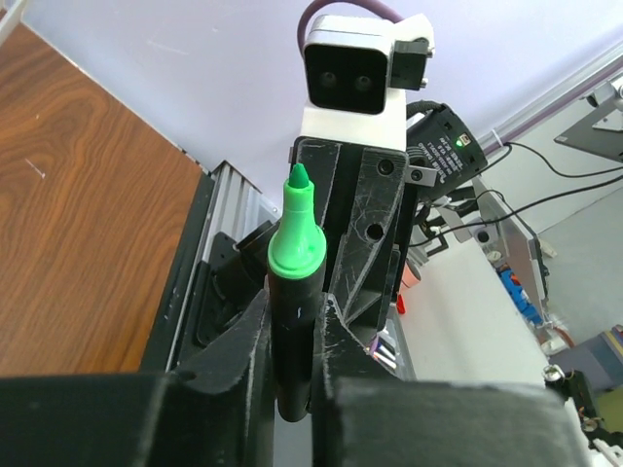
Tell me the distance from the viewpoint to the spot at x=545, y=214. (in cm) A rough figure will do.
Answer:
257 centimeters
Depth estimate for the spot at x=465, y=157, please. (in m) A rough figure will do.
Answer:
0.26 meters
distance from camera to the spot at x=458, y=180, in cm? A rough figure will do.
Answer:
26 centimeters
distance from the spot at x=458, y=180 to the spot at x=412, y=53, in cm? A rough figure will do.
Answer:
11 centimeters
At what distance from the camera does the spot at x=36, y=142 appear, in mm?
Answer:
415 millimeters
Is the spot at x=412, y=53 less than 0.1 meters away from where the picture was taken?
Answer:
no
